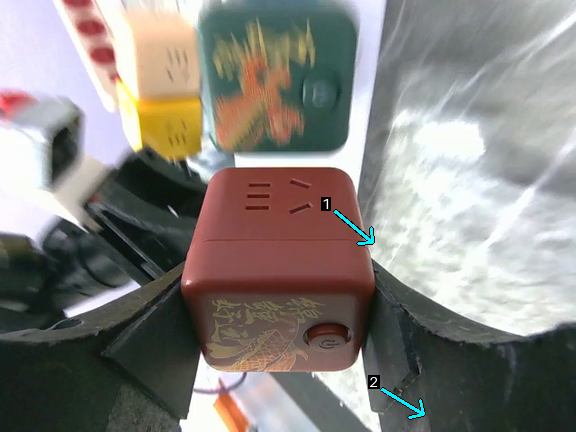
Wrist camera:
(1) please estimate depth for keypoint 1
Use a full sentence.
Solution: The camera sees keypoint 1 at a depth of 26.4 centimetres.
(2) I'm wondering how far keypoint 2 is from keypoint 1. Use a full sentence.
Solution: distance from keypoint 1 to keypoint 2 is roughly 19.8 centimetres
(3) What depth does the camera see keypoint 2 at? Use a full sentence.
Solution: Keypoint 2 is at a depth of 6.9 centimetres.
